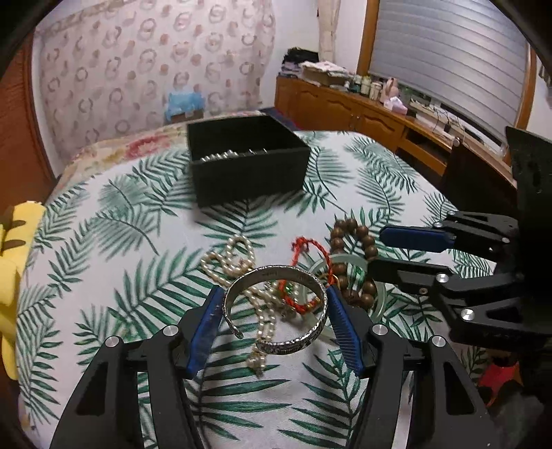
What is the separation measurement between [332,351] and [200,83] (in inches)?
87.20

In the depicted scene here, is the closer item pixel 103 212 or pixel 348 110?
pixel 103 212

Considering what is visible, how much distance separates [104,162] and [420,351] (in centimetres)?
128.3

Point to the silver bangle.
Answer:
(276, 271)

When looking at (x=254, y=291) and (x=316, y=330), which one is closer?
(x=316, y=330)

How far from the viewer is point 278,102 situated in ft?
6.545

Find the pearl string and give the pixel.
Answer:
(234,251)

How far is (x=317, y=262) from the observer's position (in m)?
0.179

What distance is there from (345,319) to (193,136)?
28.6 centimetres

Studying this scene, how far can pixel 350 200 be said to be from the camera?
0.255m

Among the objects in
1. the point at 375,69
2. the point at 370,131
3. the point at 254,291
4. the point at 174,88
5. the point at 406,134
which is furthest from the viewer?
the point at 174,88

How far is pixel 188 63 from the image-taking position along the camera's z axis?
134.2 cm

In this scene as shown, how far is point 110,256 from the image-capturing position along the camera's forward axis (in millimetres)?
163

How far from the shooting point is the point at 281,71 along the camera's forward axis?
1788 mm

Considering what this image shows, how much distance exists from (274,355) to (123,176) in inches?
12.07

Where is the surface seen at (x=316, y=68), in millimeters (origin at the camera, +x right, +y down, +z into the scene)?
(338, -1368, 1324)

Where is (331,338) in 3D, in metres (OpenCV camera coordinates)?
(0.042, 0.077, 0.142)

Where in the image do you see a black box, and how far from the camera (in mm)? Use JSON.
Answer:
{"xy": [248, 172], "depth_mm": 206}

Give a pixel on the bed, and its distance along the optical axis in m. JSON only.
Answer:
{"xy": [103, 213], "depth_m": 0.198}

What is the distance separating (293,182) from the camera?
0.792 ft

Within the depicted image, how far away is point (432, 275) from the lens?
0.098 meters
